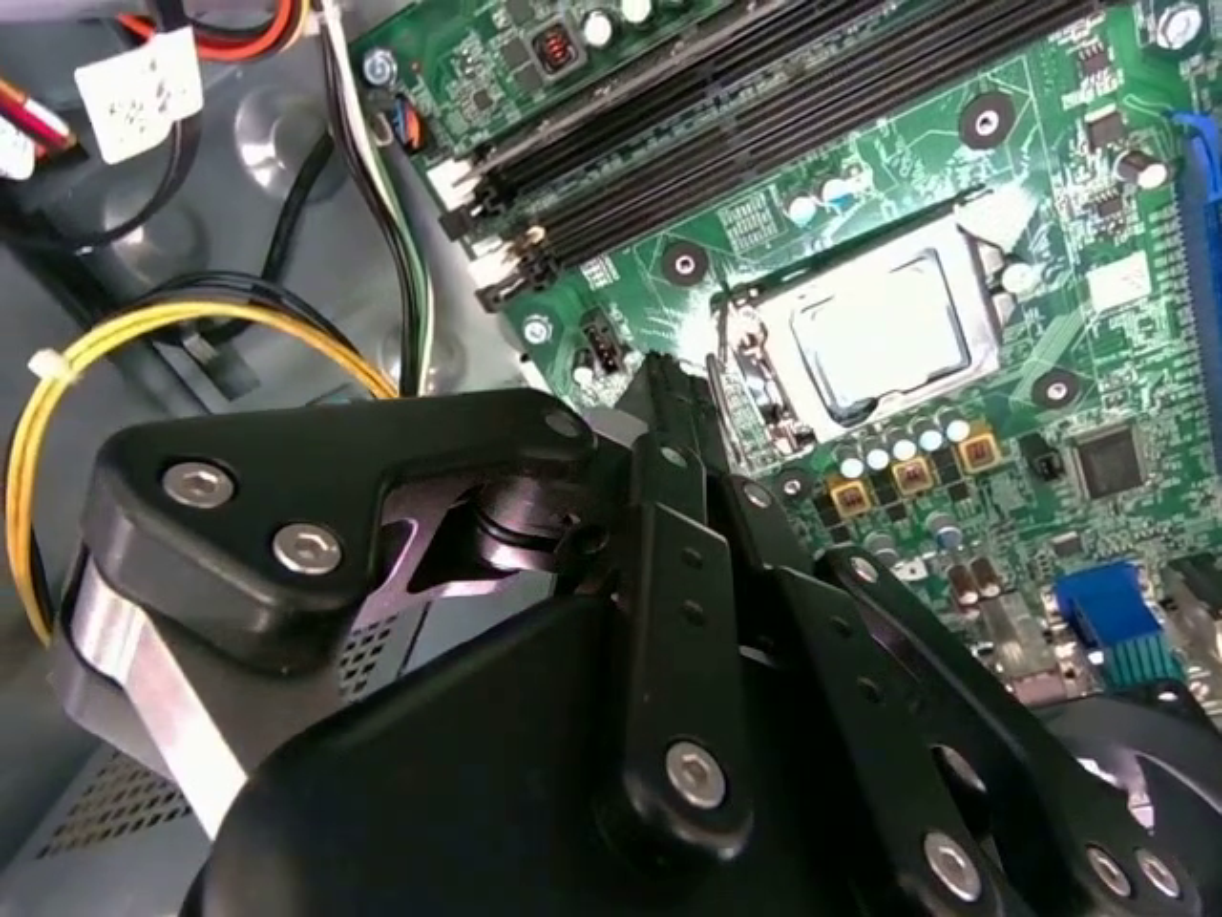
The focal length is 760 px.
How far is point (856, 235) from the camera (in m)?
0.186
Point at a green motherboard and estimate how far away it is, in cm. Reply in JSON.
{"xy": [1024, 447], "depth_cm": 21.3}
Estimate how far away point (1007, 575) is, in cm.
23.8
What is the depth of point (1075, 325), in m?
0.194
